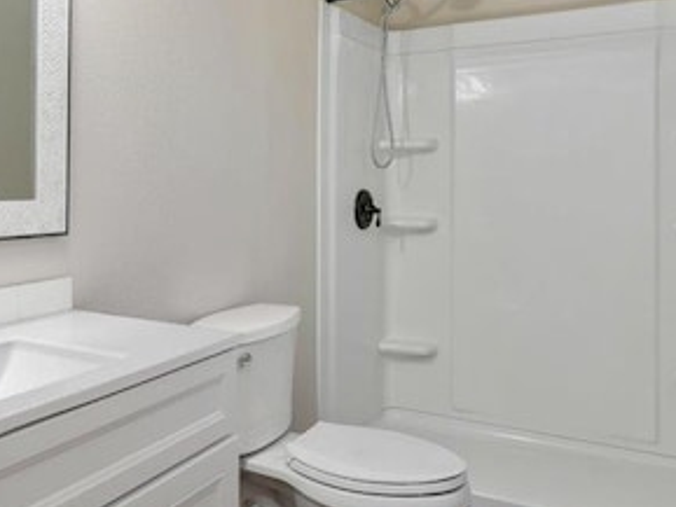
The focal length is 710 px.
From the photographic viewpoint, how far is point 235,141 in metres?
2.16

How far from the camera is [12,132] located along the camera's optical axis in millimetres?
1395

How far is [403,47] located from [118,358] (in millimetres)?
2318

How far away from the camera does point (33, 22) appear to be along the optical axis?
1.41 m

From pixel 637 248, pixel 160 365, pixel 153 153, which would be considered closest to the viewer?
pixel 160 365

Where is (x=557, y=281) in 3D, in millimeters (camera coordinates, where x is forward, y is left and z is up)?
(2979, -856, -96)

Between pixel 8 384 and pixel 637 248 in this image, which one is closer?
pixel 8 384

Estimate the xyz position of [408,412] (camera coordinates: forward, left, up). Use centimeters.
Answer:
(323, -28, -68)

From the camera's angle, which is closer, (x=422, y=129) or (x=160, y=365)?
(x=160, y=365)

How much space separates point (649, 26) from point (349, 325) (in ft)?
5.27

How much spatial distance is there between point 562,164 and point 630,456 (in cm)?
112

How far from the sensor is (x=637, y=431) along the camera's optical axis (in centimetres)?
288

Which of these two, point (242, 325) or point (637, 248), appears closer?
point (242, 325)

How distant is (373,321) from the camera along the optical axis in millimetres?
3117

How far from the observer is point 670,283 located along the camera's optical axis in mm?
2824

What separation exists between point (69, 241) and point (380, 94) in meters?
1.85

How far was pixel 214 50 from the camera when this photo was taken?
79.7 inches

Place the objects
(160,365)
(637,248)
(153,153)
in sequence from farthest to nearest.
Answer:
(637,248), (153,153), (160,365)

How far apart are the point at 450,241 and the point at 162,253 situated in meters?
1.60

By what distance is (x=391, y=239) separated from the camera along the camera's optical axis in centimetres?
324

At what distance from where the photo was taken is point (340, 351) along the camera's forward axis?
9.18 feet

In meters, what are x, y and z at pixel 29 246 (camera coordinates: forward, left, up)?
(1.46, 0.67, 0.02)

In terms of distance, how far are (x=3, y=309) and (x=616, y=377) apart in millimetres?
2319
